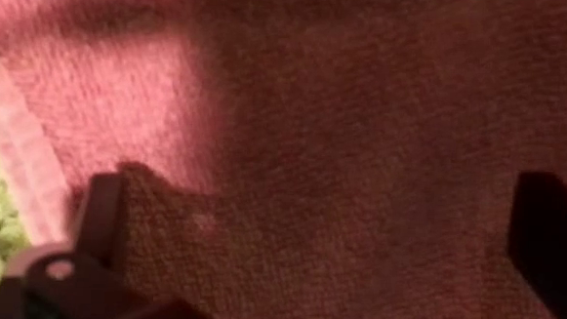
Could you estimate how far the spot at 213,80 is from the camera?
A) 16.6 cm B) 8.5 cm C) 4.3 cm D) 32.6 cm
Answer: A) 16.6 cm
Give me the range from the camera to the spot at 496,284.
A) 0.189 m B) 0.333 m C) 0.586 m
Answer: A) 0.189 m
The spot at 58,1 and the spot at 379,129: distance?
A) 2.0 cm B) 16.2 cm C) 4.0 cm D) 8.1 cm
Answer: D) 8.1 cm
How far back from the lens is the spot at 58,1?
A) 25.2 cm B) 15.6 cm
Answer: B) 15.6 cm
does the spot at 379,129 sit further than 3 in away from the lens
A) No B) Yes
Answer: B) Yes
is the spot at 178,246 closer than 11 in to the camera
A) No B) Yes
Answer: B) Yes
